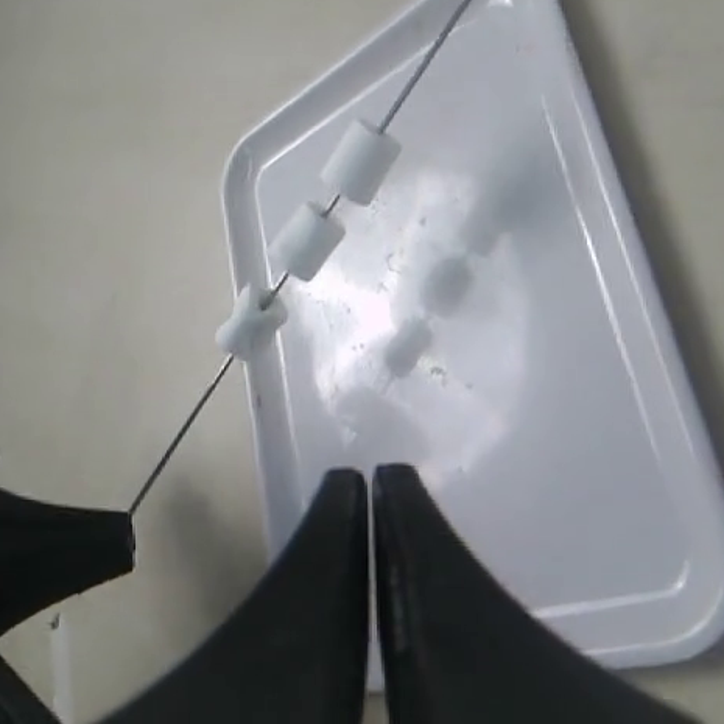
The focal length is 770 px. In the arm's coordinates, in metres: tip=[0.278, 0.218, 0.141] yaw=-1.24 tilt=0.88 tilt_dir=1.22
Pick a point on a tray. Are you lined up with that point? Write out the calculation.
Tray: pixel (614, 444)
Going straight down, the gripper lands at: (700, 491)
Gap right in the picture ≈ -0.027 m
Gap up in the picture ≈ 0.014 m
Picture right, in the arm's axes = (cos(yaw), sin(yaw)) = (cos(-1.24), sin(-1.24)) = (0.325, -0.946)
Picture up, in the arm's axes = (-sin(yaw), cos(yaw)) = (0.946, 0.325)
Move = gap right × picture right + gap up × picture up = -0.027 × (0.325, -0.946) + 0.014 × (0.946, 0.325) = (0.004, 0.030) m
Target = tip + move = (0.278, 0.218) + (0.004, 0.030) = (0.282, 0.248) m
Length of the move = √(0.004² + 0.030²) = 0.030 m
Lined up (within 0.02 m)? 0.030 ≥ 0.02, so no
